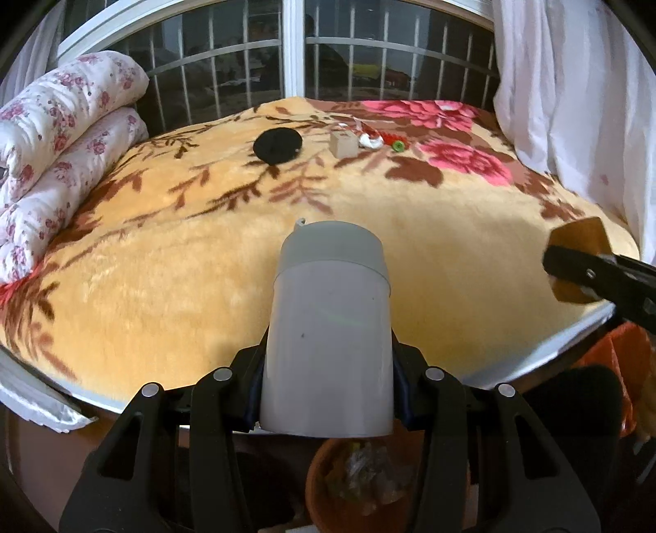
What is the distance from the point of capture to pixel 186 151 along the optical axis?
0.394 metres

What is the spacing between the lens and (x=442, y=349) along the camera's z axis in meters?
0.140

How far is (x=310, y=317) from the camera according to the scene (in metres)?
0.074

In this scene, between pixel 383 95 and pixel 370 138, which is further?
pixel 383 95

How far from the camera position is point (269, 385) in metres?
0.067

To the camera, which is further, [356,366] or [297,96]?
[297,96]

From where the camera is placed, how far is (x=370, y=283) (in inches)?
3.35

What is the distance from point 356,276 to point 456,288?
0.108 m

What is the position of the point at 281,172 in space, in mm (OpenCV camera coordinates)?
(-65, -128, 323)

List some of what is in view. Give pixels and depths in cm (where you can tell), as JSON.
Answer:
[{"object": "crumpled red-white wrapper", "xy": [371, 140], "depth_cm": 37.3}, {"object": "grey-white plastic bottle", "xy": [328, 336], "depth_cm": 7.0}, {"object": "barred window", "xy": [295, 53]}, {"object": "rolled floral quilt", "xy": [62, 144]}, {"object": "small beige box", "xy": [343, 144], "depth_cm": 34.4}]

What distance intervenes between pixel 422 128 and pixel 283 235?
0.497 meters

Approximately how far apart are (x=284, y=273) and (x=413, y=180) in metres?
0.304

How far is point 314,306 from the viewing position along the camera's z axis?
0.250 ft

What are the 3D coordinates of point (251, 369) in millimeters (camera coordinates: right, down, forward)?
(-26, 34, 76)

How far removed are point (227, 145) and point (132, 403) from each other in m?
0.459

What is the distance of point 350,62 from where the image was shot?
61.2 cm

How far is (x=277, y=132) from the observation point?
321mm

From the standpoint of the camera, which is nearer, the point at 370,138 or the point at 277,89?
the point at 370,138
